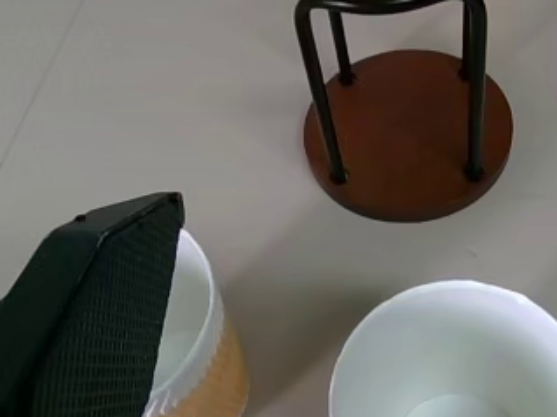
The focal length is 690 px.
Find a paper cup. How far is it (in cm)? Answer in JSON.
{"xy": [463, 412], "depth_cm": 26.7}
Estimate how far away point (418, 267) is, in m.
0.312
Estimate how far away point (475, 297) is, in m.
0.217
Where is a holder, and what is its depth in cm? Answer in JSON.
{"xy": [425, 117], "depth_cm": 35.0}
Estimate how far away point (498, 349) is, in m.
0.232
